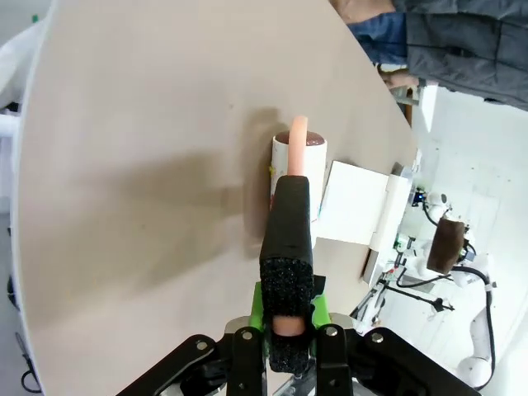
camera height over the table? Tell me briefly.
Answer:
The camera is 14.3 centimeters above the table.
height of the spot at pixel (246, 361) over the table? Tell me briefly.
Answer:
The spot at pixel (246, 361) is 10.5 centimeters above the table.
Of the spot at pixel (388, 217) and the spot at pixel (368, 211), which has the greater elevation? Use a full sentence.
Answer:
Of the spot at pixel (388, 217) and the spot at pixel (368, 211), the spot at pixel (388, 217) is higher.
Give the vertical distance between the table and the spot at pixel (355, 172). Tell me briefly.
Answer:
The spot at pixel (355, 172) is 2.6 centimeters above the table.
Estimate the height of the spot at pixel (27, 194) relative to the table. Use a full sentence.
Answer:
Measured up from the table, the spot at pixel (27, 194) is at 0.0 centimeters.
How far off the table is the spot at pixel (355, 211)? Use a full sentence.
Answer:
Measured up from the table, the spot at pixel (355, 211) is at 3.7 centimeters.
